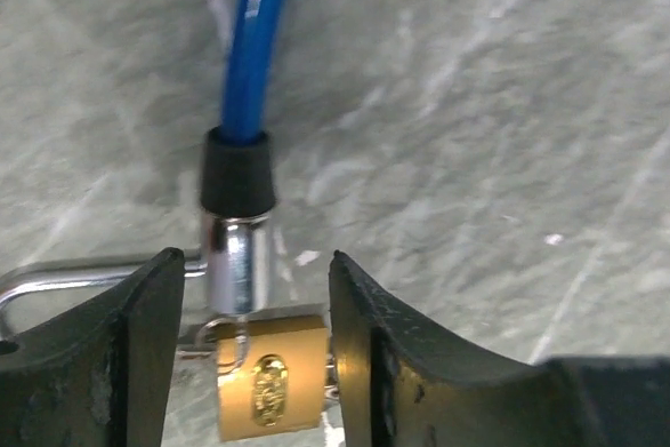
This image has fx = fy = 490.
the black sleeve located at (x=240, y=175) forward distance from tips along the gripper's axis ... 1.5 cm
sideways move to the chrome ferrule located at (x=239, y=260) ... left by 0.6 cm
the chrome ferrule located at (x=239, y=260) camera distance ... 15.5 cm
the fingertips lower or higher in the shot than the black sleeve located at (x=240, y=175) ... lower
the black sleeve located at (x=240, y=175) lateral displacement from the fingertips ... left by 0.5 cm
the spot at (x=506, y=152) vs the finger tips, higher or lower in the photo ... higher
